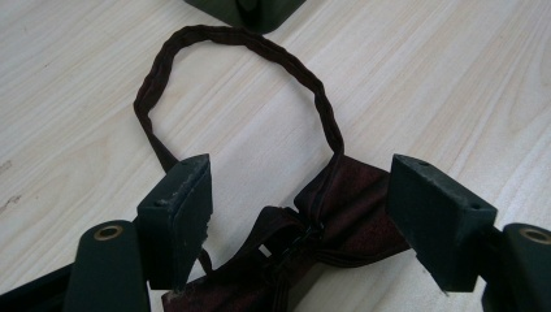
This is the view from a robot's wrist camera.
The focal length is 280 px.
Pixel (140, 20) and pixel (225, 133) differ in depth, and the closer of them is pixel (225, 133).
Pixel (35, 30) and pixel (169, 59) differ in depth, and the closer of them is pixel (169, 59).
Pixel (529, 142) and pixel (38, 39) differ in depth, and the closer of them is pixel (529, 142).
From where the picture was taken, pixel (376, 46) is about eighteen centimetres away.
